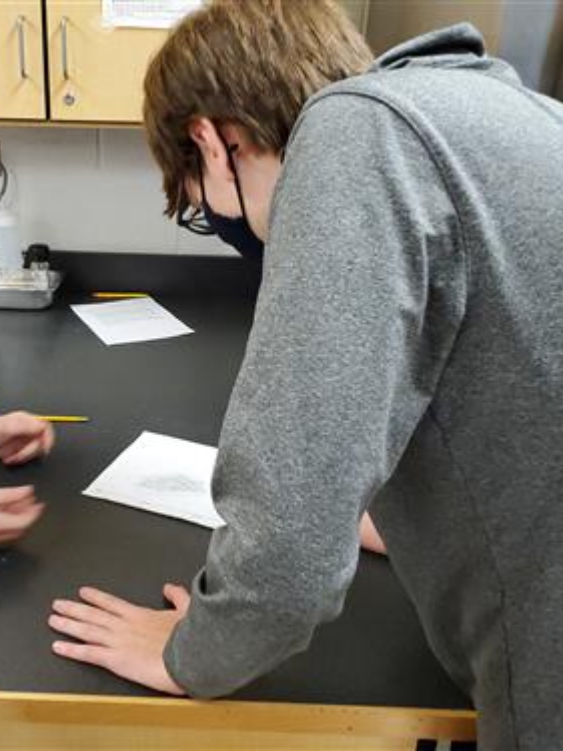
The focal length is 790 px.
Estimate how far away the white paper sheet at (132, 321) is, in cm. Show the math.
Edge pixels: (71, 306), (193, 332)
Physical span ≈ 27.5 cm
Span in the image = √((193 - 71)² + (332 - 306)²) = 125 px
Depth = focal length · physical span / span in the image = 790 · 27.5 / 125 = 173.8 cm
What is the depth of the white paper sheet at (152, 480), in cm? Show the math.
Edge pixels: (87, 486), (222, 522)
Physical span ≈ 19.4 cm
Span in the image = √((222 - 87)² + (522 - 486)²) = 140 px
Depth = focal length · physical span / span in the image = 790 · 19.4 / 140 = 109.5 cm
